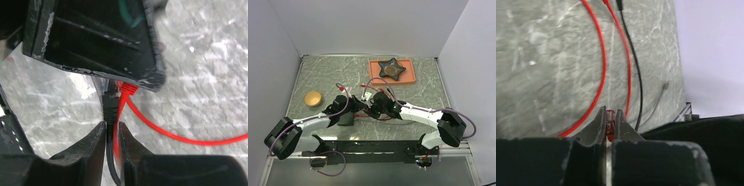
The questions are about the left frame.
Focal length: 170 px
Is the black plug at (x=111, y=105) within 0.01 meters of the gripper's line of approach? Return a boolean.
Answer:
false
